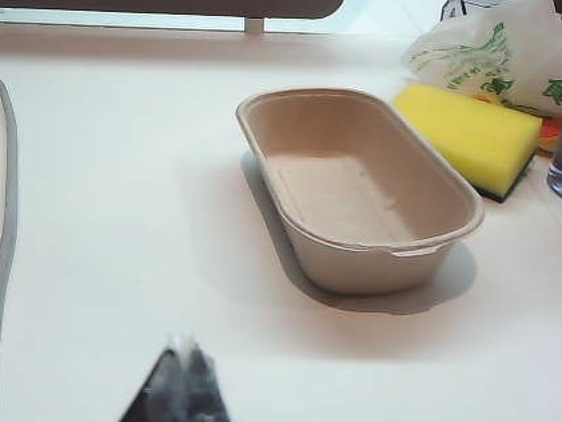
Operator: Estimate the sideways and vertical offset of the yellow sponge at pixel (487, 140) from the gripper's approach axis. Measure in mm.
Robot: right 177 millimetres, down 148 millimetres
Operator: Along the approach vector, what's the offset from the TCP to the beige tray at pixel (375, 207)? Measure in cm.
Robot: 25.4 centimetres
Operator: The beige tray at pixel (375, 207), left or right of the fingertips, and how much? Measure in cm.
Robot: right 9.6 centimetres
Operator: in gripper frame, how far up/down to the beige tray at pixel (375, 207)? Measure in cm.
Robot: down 17.5 centimetres
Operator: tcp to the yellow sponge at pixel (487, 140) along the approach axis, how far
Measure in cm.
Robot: 29.5 centimetres
